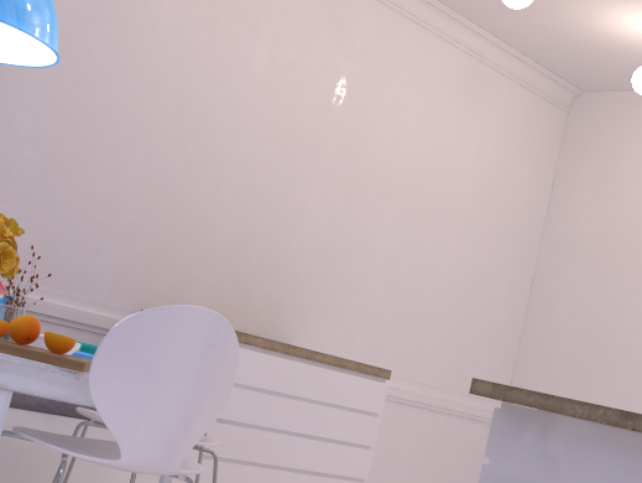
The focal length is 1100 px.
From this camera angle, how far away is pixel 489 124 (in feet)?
22.2

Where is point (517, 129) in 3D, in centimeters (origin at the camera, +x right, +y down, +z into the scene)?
(123, -70, 696)

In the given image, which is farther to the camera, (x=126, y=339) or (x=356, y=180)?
(x=356, y=180)

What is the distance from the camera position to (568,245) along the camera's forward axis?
7083 millimetres

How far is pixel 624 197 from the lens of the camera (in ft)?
22.6

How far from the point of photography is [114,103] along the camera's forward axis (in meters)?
4.85

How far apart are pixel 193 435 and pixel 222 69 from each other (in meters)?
2.89

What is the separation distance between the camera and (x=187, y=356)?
2.61 metres

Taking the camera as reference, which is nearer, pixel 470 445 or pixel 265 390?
pixel 265 390

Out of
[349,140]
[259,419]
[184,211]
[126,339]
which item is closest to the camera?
[126,339]

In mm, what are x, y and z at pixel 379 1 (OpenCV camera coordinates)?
(314, -1305, 5997)

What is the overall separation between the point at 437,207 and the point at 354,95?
95 cm

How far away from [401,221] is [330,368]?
4.95 feet

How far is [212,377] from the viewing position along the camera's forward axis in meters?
2.69

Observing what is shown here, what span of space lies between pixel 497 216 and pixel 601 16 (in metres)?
1.47

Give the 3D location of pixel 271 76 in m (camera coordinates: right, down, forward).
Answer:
(-0.25, -0.83, 5.49)

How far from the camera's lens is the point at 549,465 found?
3046 mm

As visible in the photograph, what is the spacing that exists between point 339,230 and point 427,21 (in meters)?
1.33

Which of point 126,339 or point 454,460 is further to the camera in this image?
point 454,460

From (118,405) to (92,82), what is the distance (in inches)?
99.5

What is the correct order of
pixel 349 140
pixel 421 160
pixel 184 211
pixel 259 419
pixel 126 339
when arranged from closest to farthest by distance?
pixel 126 339 < pixel 259 419 < pixel 184 211 < pixel 349 140 < pixel 421 160

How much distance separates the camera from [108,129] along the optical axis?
4844 millimetres

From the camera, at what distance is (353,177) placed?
596cm
